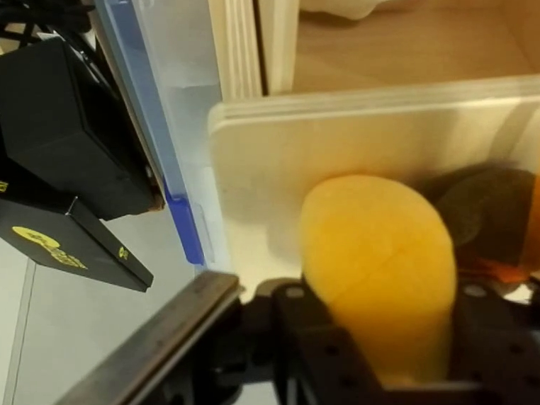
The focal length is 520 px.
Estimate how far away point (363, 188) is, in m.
0.14
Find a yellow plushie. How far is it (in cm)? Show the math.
Position in the image: (379, 267)
Endpoints: (311, 285), (455, 274)
Apparent size = sqrt((455 - 311)**2 + (285 - 274)**2) = 144 px
Physical size ~ 3.5 cm
Distance = focal length * physical size / apparent size = 520 * 3.5 / 144 = 12.6 cm
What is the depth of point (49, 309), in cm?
137.0
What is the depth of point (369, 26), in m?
0.22
